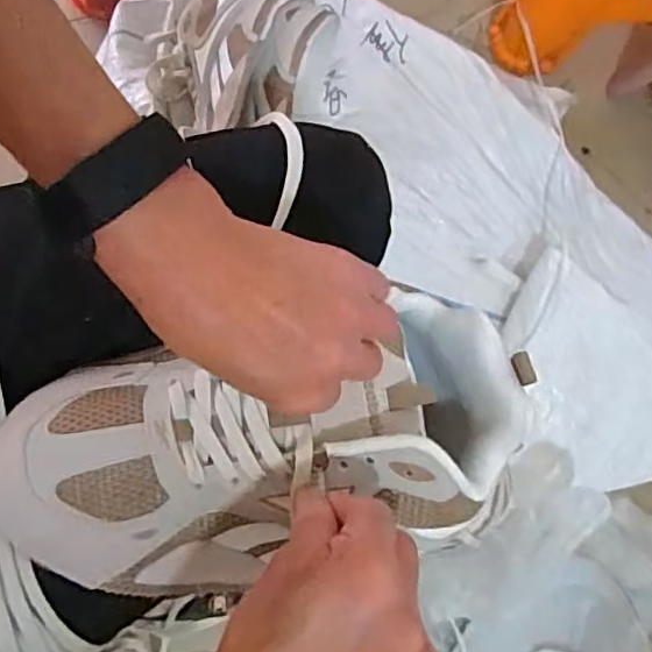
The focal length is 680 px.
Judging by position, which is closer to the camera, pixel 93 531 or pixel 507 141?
pixel 93 531

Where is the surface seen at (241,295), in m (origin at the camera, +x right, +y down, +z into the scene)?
(-0.033, -0.012, 0.248)

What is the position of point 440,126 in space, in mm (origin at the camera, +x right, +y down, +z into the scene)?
(116, -217, 736)

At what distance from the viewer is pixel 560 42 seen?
0.875m

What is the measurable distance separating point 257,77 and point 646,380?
49.6 cm

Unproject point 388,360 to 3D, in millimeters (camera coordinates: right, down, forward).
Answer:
(27, 15, 347)

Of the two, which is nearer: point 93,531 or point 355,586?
point 355,586

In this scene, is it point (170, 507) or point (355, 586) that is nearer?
point (355, 586)

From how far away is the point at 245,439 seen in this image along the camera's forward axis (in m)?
0.331

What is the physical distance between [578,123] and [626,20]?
13.0cm

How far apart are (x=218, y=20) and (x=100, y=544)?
1.536ft

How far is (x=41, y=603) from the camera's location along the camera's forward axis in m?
0.328

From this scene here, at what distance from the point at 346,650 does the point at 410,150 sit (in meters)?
0.565

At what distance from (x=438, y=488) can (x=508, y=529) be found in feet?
1.304

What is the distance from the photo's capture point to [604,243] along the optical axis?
2.779 ft

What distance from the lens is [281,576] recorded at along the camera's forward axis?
0.272 m

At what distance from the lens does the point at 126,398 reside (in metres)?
0.331

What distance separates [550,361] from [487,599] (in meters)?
0.236

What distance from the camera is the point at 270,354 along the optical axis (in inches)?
10.13

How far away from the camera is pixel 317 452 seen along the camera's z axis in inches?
12.91

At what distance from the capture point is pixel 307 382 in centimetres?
26.5

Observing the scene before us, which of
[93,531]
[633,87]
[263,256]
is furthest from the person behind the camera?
[633,87]

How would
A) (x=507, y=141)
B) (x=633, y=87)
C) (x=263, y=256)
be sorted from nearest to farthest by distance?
(x=263, y=256), (x=507, y=141), (x=633, y=87)
